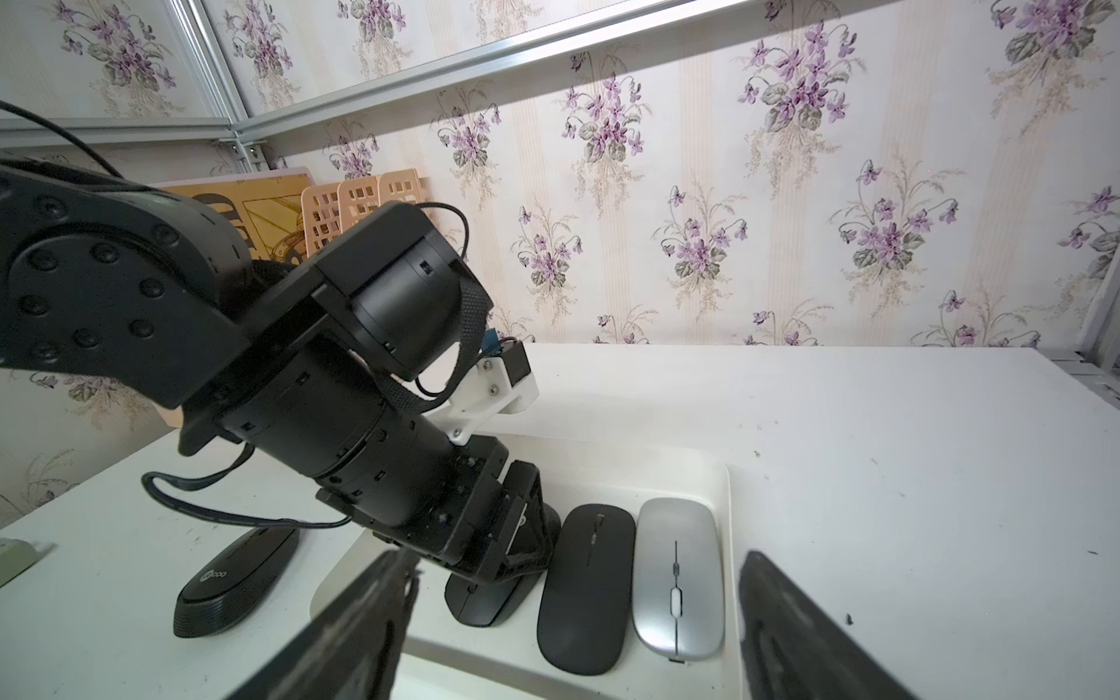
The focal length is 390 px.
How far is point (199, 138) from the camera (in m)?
0.649
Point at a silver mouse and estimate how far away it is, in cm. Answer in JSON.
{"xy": [678, 572], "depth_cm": 26.1}
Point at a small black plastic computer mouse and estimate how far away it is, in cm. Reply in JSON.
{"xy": [223, 591], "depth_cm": 29.6}
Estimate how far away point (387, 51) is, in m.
0.594
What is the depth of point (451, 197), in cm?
66.8
